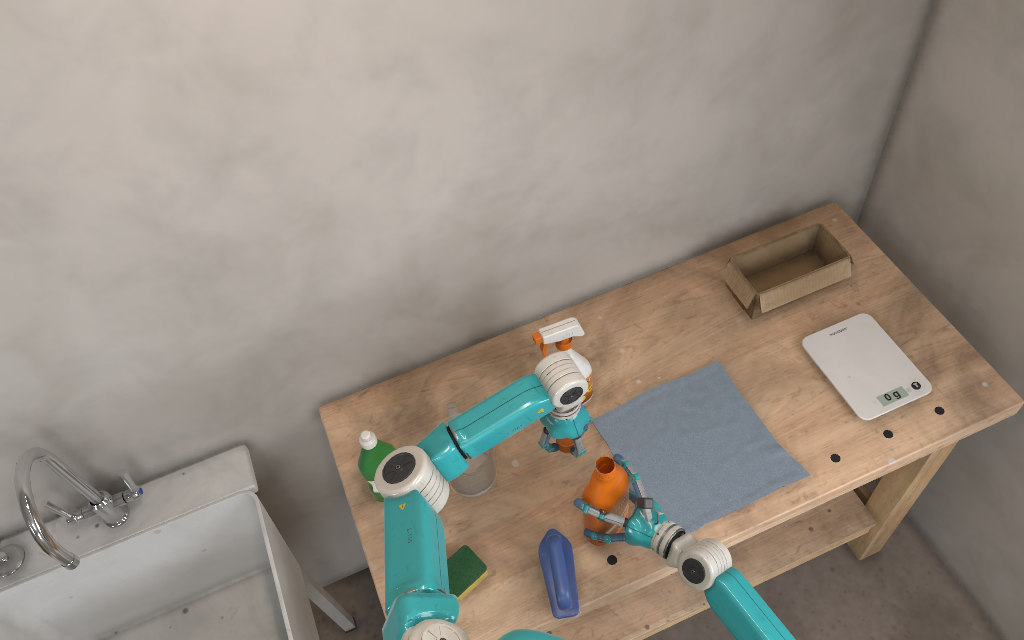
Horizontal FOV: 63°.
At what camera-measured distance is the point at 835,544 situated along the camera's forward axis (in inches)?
86.13

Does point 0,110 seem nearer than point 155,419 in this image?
Yes

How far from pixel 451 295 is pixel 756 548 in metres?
1.096

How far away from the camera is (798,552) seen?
2.134 meters

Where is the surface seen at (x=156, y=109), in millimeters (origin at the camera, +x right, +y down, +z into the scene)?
(-489, -290, 1141)

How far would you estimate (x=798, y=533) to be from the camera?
7.098 ft

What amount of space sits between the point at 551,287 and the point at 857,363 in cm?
65.1

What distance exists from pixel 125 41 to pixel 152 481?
39.65 inches

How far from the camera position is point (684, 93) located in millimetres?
1522

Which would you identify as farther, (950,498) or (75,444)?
(950,498)

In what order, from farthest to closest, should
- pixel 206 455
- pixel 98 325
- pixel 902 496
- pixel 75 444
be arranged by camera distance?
pixel 902 496 → pixel 206 455 → pixel 75 444 → pixel 98 325

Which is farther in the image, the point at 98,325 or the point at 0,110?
the point at 98,325

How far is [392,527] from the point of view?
47.65 inches

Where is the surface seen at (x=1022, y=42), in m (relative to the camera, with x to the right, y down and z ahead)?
(0.895, -0.487, 1.454)

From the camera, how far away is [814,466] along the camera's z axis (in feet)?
5.234

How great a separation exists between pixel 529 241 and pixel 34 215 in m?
0.860

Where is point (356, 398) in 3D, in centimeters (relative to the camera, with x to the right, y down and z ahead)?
(-33.5, 16.9, 178.7)

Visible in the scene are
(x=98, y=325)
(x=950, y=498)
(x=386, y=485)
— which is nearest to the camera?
(x=386, y=485)

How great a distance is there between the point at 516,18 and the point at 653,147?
17.62 inches

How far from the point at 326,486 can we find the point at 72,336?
0.815 m

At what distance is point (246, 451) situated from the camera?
176.3cm

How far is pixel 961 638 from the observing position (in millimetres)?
2204

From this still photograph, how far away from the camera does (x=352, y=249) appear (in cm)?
148.3
